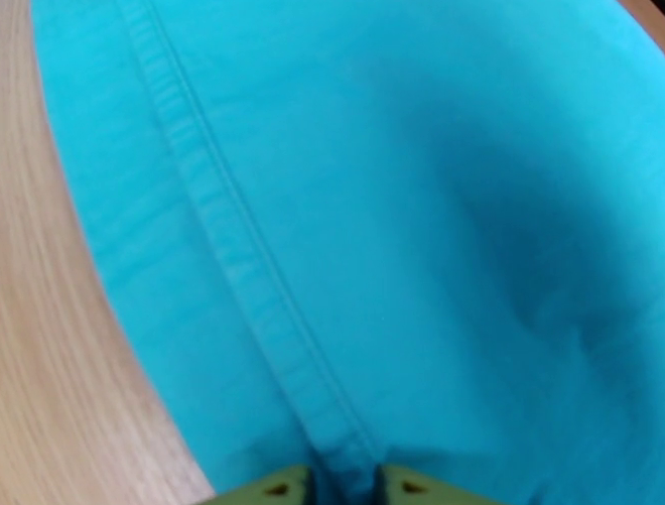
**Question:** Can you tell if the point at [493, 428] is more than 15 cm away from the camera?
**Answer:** no

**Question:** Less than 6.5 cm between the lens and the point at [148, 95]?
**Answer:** no

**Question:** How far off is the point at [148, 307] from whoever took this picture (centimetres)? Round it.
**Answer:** 10 cm or so.

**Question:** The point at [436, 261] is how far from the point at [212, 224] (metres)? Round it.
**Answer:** I get 0.06 m.

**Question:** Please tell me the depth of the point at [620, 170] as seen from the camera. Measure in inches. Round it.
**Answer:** Around 4 in.

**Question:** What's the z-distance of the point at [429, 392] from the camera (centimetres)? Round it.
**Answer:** About 10 cm.

